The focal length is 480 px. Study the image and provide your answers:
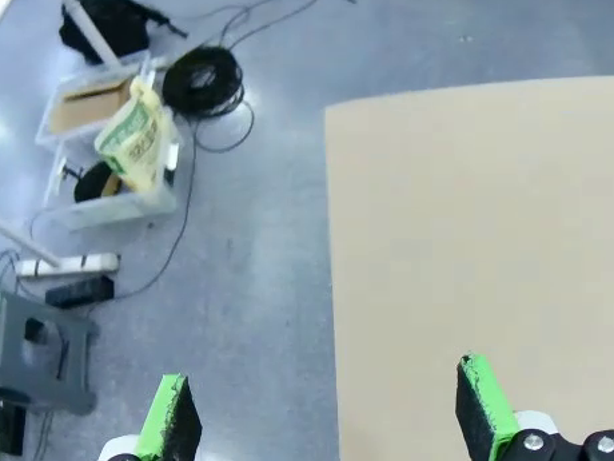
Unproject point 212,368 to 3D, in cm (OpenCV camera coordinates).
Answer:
(-28.1, 40.1, 136.7)

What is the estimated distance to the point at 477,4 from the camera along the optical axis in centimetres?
173.8

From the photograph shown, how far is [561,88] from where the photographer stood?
19.23 inches

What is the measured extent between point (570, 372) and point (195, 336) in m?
1.220

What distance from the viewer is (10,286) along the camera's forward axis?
5.867 feet

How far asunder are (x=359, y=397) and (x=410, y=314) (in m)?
0.088

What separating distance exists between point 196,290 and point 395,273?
1139mm

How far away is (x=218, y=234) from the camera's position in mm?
1559

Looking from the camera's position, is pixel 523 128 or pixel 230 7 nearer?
pixel 523 128

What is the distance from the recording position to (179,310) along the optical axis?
4.851 ft

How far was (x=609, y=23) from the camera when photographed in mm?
1561

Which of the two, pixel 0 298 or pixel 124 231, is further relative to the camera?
pixel 124 231

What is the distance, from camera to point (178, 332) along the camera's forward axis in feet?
4.745

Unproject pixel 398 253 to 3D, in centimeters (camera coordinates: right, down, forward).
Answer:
(8.7, 2.2, 45.7)

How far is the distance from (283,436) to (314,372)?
7.79 inches

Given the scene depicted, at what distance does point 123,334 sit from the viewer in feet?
4.905

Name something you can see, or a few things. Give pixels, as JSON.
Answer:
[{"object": "cable coil", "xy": [200, 79]}]
